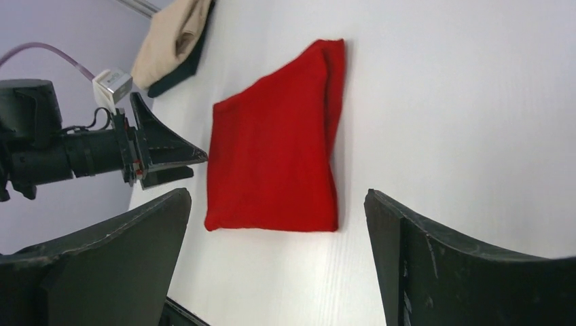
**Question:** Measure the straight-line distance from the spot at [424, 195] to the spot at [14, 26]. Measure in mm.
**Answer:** 893

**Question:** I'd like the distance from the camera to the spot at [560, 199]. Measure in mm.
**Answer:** 179

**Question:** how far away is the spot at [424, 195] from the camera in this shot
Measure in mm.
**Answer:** 235

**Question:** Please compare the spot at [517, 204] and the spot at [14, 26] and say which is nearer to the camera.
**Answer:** spot at [517, 204]

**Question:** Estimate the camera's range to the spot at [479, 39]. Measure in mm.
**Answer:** 233

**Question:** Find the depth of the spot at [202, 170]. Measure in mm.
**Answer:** 495

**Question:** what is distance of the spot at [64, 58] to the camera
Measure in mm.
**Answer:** 707

